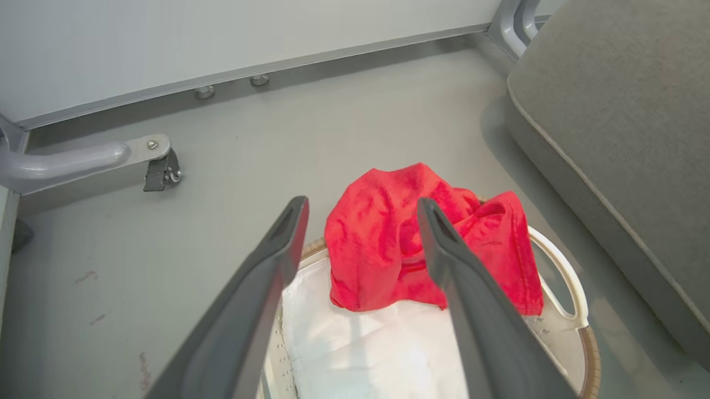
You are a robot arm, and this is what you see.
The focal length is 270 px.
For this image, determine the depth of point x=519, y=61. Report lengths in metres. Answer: 0.438 m
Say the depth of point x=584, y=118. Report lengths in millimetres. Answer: 351 mm
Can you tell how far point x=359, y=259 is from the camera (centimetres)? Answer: 25.8 cm
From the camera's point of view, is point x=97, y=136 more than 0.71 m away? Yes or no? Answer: no
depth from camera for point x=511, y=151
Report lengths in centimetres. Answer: 53.9 cm
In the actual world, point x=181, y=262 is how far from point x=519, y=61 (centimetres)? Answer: 61.6 cm
